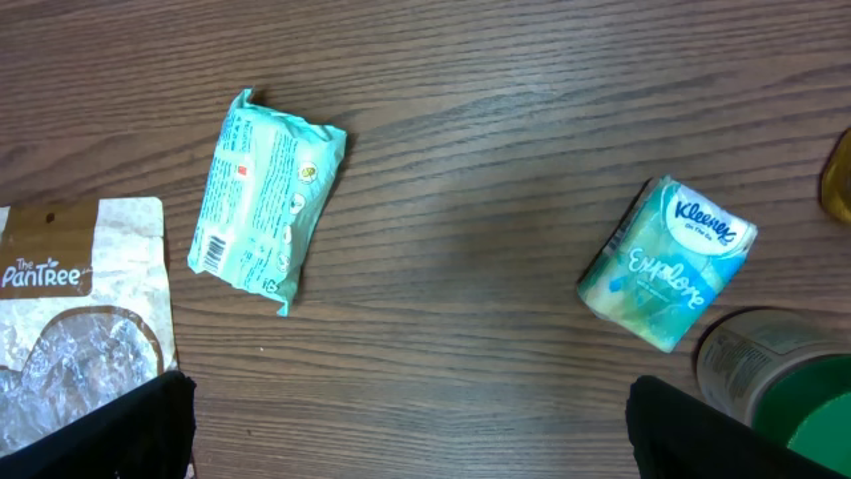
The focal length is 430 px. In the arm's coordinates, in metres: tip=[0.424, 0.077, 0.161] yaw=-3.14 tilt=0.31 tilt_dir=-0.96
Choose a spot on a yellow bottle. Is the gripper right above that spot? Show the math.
Yellow bottle: pixel (838, 172)
Going straight down, the gripper lands at: (473, 248)
Offset right in the picture ≈ 0.173 m
Offset up in the picture ≈ 0.047 m
Picture right, in the arm's axes = (cos(yaw), sin(yaw)) = (cos(-3.14), sin(-3.14)) = (-1.000, -0.002)
Picture up, in the arm's axes = (-sin(yaw), cos(yaw)) = (0.002, -1.000)
Move = offset right × picture right + offset up × picture up = 0.173 × (-1.000, -0.002) + 0.047 × (0.002, -1.000) = (-0.173, -0.047) m
New position = tip + move = (0.424, 0.077) + (-0.173, -0.047) = (0.251, 0.030) m
Length of the move = √((-0.173)² + (-0.047)²) = 0.179 m
Lined up (within 0.02 m)? 0.179 ≥ 0.02, so no
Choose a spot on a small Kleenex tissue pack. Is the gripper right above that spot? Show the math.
Small Kleenex tissue pack: pixel (672, 257)
Going straight down, the gripper lands at: (473, 248)
Offset right in the picture ≈ 0.099 m
Offset up in the picture ≈ 0.005 m, ignoring height (the point only appears below the landing spot because of the viewpoint)
Picture right, in the arm's axes = (cos(yaw), sin(yaw)) = (cos(-3.14), sin(-3.14)) = (-1.000, -0.002)
Picture up, in the arm's axes = (-sin(yaw), cos(yaw)) = (0.002, -1.000)
Move = offset right × picture right + offset up × picture up = 0.099 × (-1.000, -0.002) + 0.005 × (0.002, -1.000) = (-0.099, -0.005) m
New position = tip + move = (0.424, 0.077) + (-0.099, -0.005) = (0.325, 0.072) m
Length of the move = √((-0.099)² + (-0.005)²) = 0.099 m
Lined up (within 0.02 m)? 0.099 ≥ 0.02, so no
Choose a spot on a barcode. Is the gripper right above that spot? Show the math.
Barcode: pixel (217, 244)
Going straight down, the gripper lands at: (473, 248)
Offset right in the picture ≈ -0.156 m
Offset up in the picture ≈ -0.001 m
Picture right, in the arm's axes = (cos(yaw), sin(yaw)) = (cos(-3.14), sin(-3.14)) = (-1.000, -0.002)
Picture up, in the arm's axes = (-sin(yaw), cos(yaw)) = (0.002, -1.000)
Move = offset right × picture right + offset up × picture up = -0.156 × (-1.000, -0.002) + (-0.001) × (0.002, -1.000) = (0.156, 0.001) m
New position = tip + move = (0.424, 0.077) + (0.156, 0.001) = (0.580, 0.078) m
Length of the move = √(0.156² + 0.001²) = 0.156 m
Lined up (within 0.02 m)? 0.156 ≥ 0.02, so no
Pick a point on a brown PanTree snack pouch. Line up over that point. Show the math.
Brown PanTree snack pouch: pixel (87, 337)
Going straight down, the gripper lands at: (473, 248)
Offset right in the picture ≈ -0.266 m
Offset up in the picture ≈ -0.073 m
Picture right, in the arm's axes = (cos(yaw), sin(yaw)) = (cos(-3.14), sin(-3.14)) = (-1.000, -0.002)
Picture up, in the arm's axes = (-sin(yaw), cos(yaw)) = (0.002, -1.000)
Move = offset right × picture right + offset up × picture up = -0.266 × (-1.000, -0.002) + (-0.073) × (0.002, -1.000) = (0.266, 0.074) m
New position = tip + move = (0.424, 0.077) + (0.266, 0.074) = (0.690, 0.151) m
Length of the move = √(0.266² + 0.074²) = 0.276 m
Lined up to begin with (within 0.02 m)? 0.276 ≥ 0.02, so no
